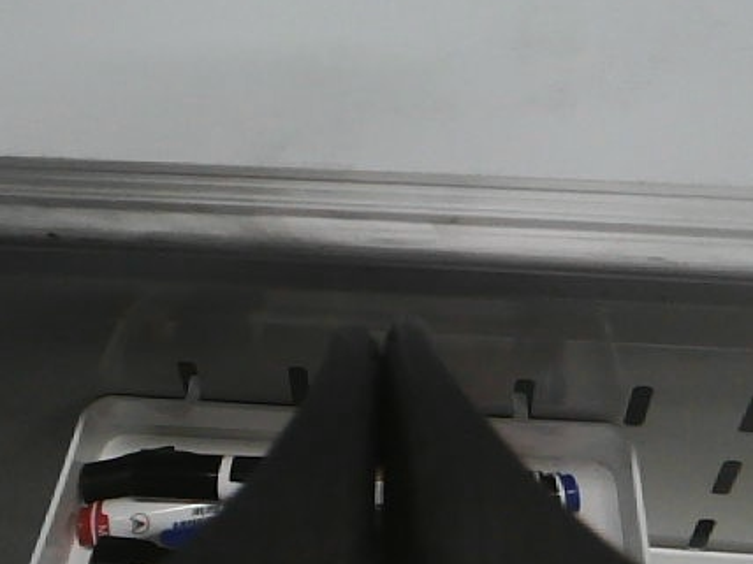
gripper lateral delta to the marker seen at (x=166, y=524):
left 73 mm
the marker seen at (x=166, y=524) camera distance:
294 mm
